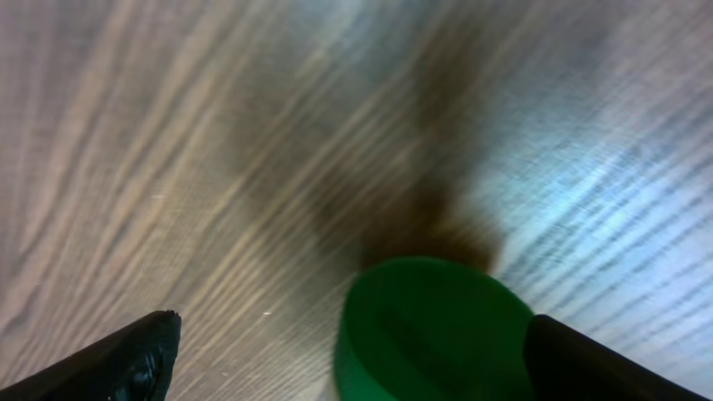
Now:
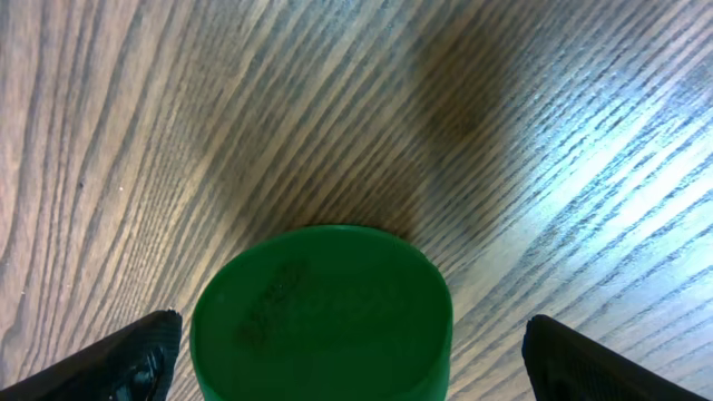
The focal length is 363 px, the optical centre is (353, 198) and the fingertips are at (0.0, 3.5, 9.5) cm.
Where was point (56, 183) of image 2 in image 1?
[98, 186]
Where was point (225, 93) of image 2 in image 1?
[266, 127]
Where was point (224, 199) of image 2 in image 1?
[250, 213]
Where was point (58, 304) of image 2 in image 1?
[71, 297]
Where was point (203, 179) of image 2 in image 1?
[235, 194]
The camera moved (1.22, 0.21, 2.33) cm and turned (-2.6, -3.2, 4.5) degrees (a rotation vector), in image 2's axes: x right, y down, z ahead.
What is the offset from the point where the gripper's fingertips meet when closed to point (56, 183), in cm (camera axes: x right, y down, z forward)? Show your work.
In image 1: (98, 186)
Lens distortion: small
With the camera's turn undone = (98, 186) rotated by (2.6, 3.2, -4.5) degrees = (126, 189)
Parallax in x = 126 − 56 = 70 px
Pixels from centre = 126 − 353 = -227 px
Depth = (focal length × move right − pixels from centre × move ahead) ÷ parallax = (363 × 1.22 − (-227) × 2.33) ÷ 70 = (442.86 − (-528.91)) ÷ 70 = 971.77 ÷ 70 = 13.9 cm
Right of the camera = (x − centre x) × depth ÷ focal length = (56 − 353) × 13.9 ÷ 363 = -11.4 cm
Down from the camera = (y − centre y) × depth ÷ focal length = (183 − 198) × 13.9 ÷ 363 = -0.6 cm
Offset = (right, down, depth) − fingertips = (-11.4, -0.6, 13.9) − (0.0, 3.5, 9.5) = (-11.4, -4.1, 4.4) cm
Would closing now pinch that exact spot? no
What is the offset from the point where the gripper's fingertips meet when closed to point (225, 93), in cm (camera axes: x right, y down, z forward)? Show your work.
In image 1: (266, 127)
Lens distortion: small
With the camera's turn undone = (266, 127) rotated by (2.6, 3.2, -4.5) degrees = (281, 117)
Parallax in x = 281 − 225 = 56 px
Pixels from centre = 281 − 353 = -72 px
Depth = (focal length × move right − pixels from centre × move ahead) ÷ parallax = (363 × 1.22 − (-72) × 2.33) ÷ 56 = (442.86 − (-167.76)) ÷ 56 = 610.62 ÷ 56 = 10.9 cm
Right of the camera = (x − centre x) × depth ÷ focal length = (225 − 353) × 10.9 ÷ 363 = -3.8 cm
Down from the camera = (y − centre y) × depth ÷ focal length = (93 − 198) × 10.9 ÷ 363 = -3.2 cm
Offset = (right, down, depth) − fingertips = (-3.8, -3.2, 10.9) − (0.0, 3.5, 9.5) = (-3.8, -6.7, 1.4) cm
Would closing now pinch that exact spot? no
